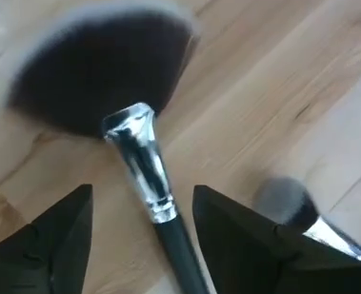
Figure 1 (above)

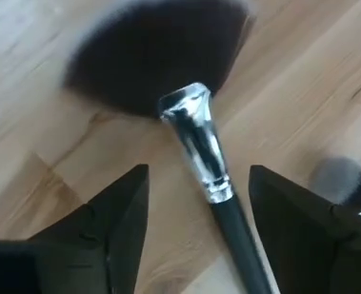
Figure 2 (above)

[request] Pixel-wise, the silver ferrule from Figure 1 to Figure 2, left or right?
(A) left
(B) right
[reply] B
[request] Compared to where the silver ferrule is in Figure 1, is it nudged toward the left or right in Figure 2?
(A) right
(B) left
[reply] A
